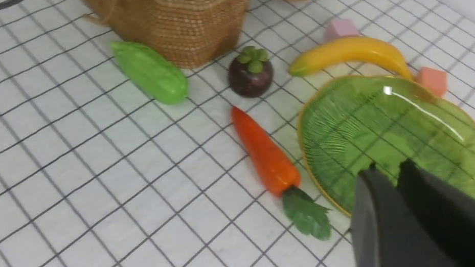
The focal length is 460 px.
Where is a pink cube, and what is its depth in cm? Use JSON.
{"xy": [340, 29], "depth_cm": 71.4}
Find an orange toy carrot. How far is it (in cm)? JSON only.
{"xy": [278, 174], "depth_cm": 52.5}
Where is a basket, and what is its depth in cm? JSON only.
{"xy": [185, 23], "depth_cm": 59.6}
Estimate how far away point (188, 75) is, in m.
0.66
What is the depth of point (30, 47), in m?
0.66
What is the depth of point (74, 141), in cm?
56.2
